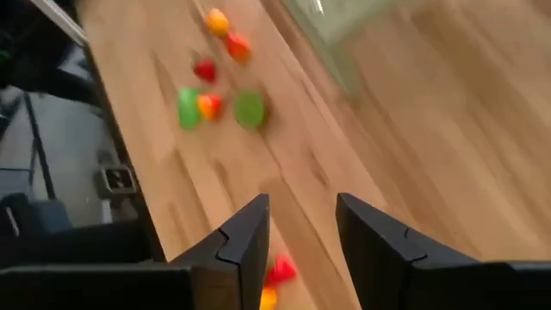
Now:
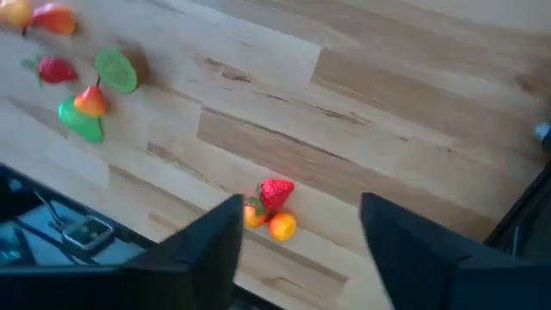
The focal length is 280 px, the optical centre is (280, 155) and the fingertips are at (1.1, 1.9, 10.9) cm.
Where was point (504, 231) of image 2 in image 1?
out of view
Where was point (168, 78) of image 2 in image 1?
[272, 136]
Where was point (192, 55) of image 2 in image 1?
[303, 139]
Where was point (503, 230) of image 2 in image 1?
out of view
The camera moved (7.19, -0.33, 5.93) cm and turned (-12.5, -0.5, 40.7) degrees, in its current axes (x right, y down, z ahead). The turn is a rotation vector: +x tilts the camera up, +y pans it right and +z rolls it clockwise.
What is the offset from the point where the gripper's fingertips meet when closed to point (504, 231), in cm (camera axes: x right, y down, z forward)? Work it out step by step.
Same point in image 1: out of view, so can't triangulate
Depth ≈ 23.3 cm
Right of the camera ≈ 18.9 cm
Down from the camera ≈ 6.4 cm
From the fingertips = (right, down, depth) − fingertips = (18.9, 6.4, 23.3) − (1.1, 1.9, 10.9) = (17.8, 4.5, 12.4) cm
Between the fingers? no
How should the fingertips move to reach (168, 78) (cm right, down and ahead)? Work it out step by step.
Same point in image 1: (272, 136)
Lens distortion: small
Without the rotation = (272, 136) rotated by (12.5, 0.5, -40.7) degrees = (242, 87)
Disparity in x = 242 − 168 = 74 px
Pixels from centre = 242 − 280 = -38 px
Depth = (focal length × move right − pixels from centre × move ahead) / disparity = (280 × 7.19 − (-38) × 5.93) / 74 = (2013.2 − (-225.34)) / 74 = 2238.54 / 74 = 30.3 cm
Right of the camera ≈ -12.3 cm
Down from the camera ≈ -8.4 cm
From the fingertips = (right, down, depth) − fingertips = (-12.3, -8.4, 30.3) − (1.1, 1.9, 10.9) = (-13.4, -10.3, 19.4) cm
Between the fingers? no
